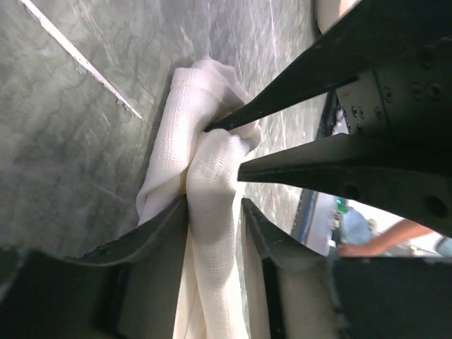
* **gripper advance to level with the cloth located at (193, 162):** 0.008 m.
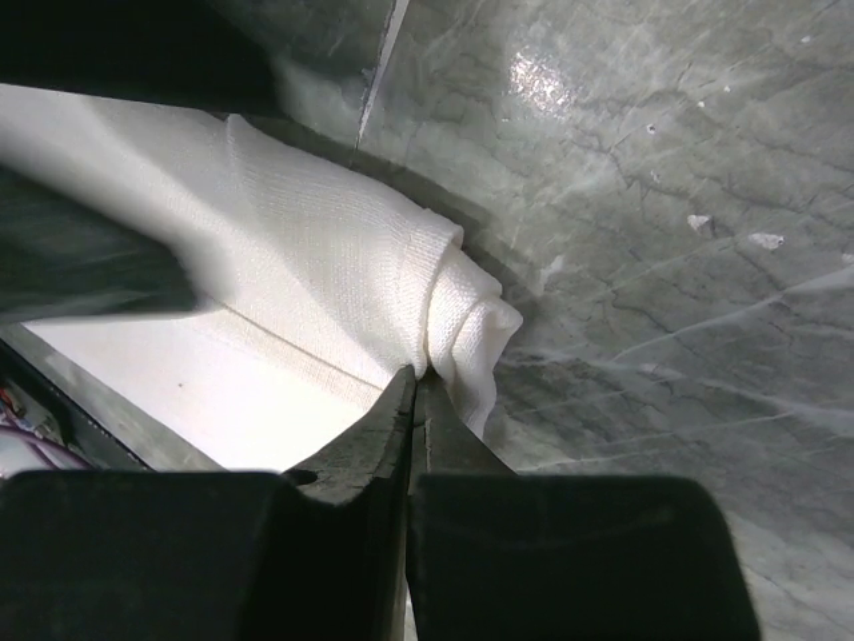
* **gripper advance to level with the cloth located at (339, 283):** 0.009 m.
